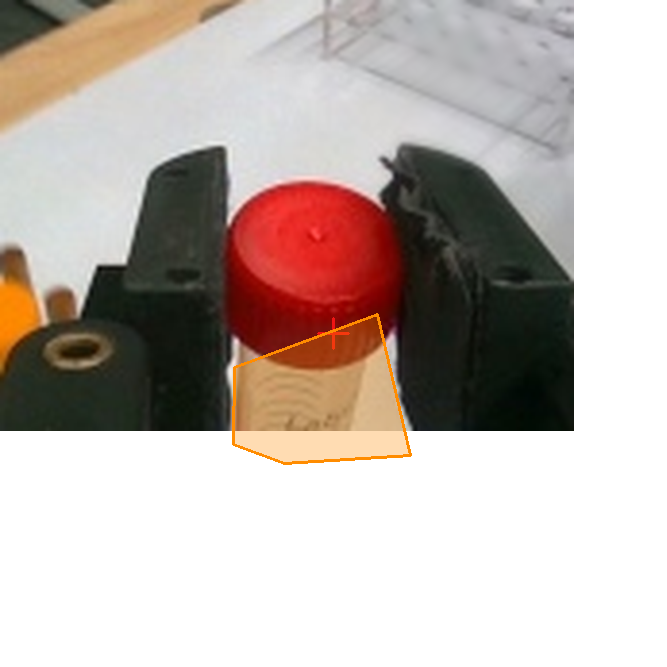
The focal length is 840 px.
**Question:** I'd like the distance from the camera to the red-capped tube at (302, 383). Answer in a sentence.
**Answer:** The red-capped tube at (302, 383) has a depth from the camera of 99 millimetres.

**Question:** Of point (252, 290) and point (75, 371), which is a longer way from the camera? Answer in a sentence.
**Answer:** Given point (252, 290) and point (75, 371), the farther one from the lens is point (252, 290).

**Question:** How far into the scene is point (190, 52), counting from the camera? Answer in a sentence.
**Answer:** The distance from the camera to point (190, 52) comes out to 515 millimetres.

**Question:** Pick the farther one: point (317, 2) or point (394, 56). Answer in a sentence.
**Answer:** Comparing how far point (317, 2) and point (394, 56) are from the camera, the farther is point (317, 2).

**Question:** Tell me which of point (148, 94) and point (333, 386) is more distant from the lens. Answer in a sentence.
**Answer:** Out of point (148, 94) and point (333, 386), the one further from the camera is point (148, 94).

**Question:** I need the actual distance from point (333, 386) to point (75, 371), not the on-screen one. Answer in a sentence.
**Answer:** The Euclidean distance from point (333, 386) to point (75, 371) measures 42 millimetres.

